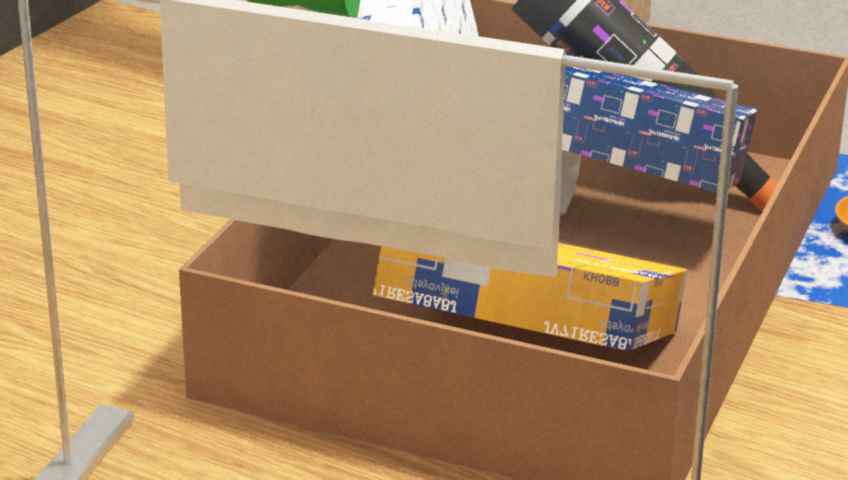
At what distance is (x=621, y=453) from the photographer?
1470 mm

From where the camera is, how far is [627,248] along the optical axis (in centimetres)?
181.9

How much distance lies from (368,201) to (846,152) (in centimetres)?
217.3

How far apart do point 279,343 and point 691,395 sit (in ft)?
1.044

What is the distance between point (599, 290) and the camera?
60.58 inches

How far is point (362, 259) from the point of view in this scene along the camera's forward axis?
179.8 centimetres

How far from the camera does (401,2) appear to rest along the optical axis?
5.334 ft

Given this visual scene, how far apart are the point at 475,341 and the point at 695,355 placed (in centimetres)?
16.1

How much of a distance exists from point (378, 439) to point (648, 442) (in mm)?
221

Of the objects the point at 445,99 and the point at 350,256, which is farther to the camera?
the point at 350,256

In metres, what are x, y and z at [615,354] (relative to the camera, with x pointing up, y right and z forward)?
(-0.095, 0.159, 1.665)

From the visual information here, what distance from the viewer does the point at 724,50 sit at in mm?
1947

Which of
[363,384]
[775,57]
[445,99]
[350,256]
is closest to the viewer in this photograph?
[445,99]

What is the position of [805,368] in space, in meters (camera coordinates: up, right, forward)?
(-0.106, 0.315, 1.656)

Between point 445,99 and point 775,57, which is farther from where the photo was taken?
point 775,57

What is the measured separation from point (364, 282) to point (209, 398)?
0.221 m

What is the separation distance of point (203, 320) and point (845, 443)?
510 mm

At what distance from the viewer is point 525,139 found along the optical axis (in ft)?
4.072

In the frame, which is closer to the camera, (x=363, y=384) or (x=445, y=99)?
(x=445, y=99)

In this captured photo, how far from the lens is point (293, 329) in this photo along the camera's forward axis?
1.534m

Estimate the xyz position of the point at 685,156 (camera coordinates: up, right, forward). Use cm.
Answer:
(7.3, 22.8, 174.4)

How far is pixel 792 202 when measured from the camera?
5.719ft

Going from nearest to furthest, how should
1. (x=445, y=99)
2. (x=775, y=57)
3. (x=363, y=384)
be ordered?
(x=445, y=99), (x=363, y=384), (x=775, y=57)
